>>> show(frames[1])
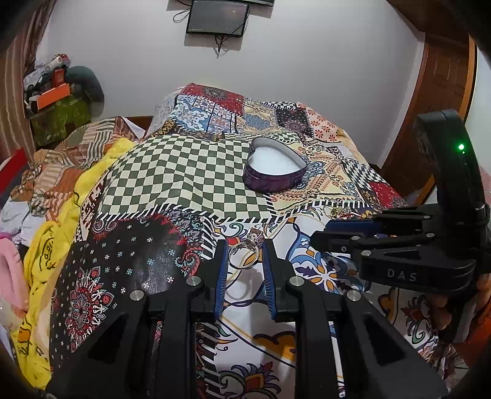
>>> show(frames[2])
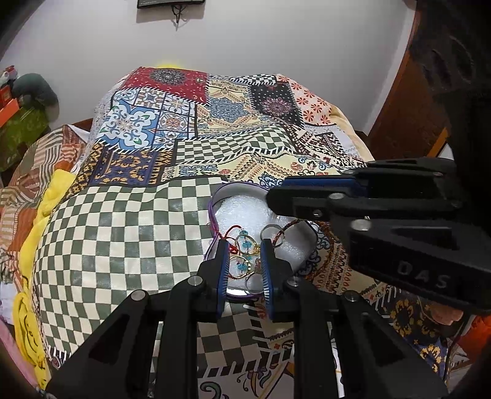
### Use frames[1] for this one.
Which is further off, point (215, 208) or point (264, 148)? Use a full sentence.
Between point (264, 148) and point (215, 208), the one that lies farther from the camera is point (264, 148).

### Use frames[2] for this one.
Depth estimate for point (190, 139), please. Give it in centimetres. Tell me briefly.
Point (190, 139) sits 33.5 centimeters from the camera.

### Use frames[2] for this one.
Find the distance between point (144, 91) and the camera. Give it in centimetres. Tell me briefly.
The z-distance from the camera to point (144, 91) is 34.6 centimeters.

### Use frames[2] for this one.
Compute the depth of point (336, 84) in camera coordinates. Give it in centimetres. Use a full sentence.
Seen from the camera, point (336, 84) lies at a depth of 132.8 centimeters.

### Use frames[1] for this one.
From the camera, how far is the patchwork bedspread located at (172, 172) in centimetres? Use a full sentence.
The patchwork bedspread located at (172, 172) appears at a camera distance of 24.5 centimeters.

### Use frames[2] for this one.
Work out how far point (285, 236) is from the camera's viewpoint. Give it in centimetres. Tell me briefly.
The camera depth at point (285, 236) is 16.4 centimeters.

